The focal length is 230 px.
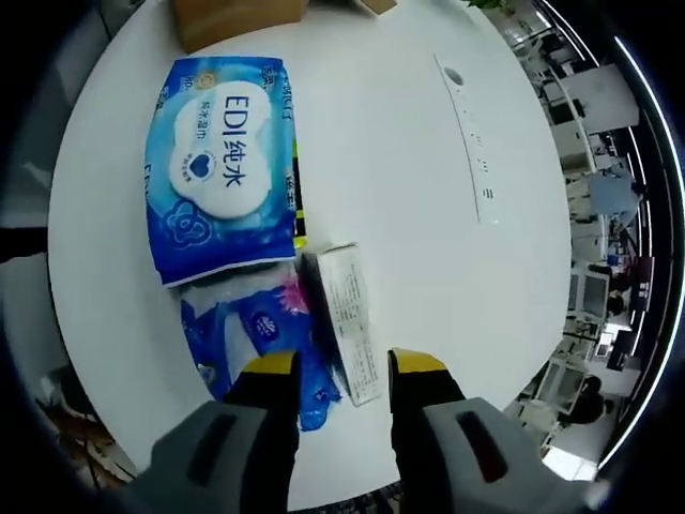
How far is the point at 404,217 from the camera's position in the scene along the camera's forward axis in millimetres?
220

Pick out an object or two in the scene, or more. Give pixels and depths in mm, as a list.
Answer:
- blue wipes pack (226, 172): 127 mm

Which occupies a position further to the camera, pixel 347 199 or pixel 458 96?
pixel 458 96

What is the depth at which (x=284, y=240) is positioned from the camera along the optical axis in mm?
143

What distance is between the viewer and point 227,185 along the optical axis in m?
0.128

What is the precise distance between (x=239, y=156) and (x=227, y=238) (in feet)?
0.181

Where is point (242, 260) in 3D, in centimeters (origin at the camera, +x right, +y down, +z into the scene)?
(-6.3, 0.5, 13.2)

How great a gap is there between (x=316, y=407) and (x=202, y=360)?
0.088 m

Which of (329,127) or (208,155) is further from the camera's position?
(329,127)

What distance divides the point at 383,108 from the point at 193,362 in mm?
323

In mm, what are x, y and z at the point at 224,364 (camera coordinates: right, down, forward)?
(-75, 70, 115)

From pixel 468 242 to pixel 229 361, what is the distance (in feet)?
0.911

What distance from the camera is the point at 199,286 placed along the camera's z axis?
13.2 centimetres

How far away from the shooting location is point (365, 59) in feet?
0.667

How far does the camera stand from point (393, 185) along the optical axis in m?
0.215

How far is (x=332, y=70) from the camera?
19.1 cm

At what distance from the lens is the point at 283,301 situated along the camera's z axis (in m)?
0.140

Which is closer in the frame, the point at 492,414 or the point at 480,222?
the point at 492,414
